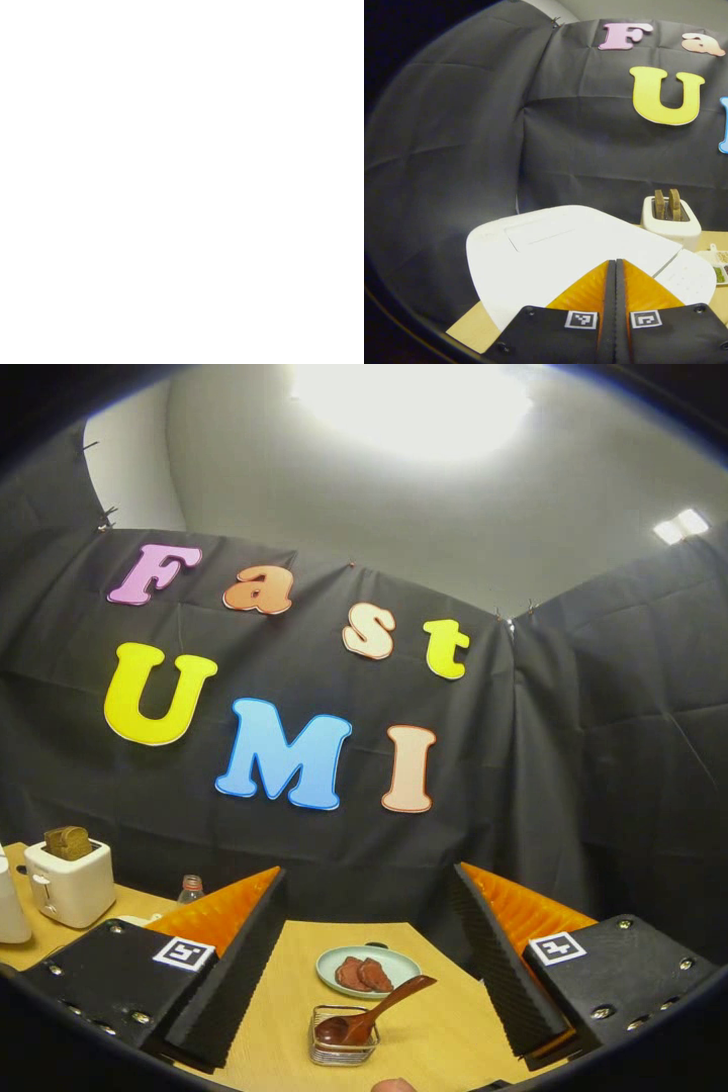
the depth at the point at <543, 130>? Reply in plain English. Looks like 850 millimeters.
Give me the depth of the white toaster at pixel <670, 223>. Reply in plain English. That's 285 millimeters.
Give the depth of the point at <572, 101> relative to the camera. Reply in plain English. The depth is 761 millimeters.
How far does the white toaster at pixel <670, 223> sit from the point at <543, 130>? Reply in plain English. ~741 millimeters
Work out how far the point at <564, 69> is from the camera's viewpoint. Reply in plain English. I'd estimate 774 millimeters.
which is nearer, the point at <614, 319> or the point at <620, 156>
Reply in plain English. That would be the point at <614, 319>.
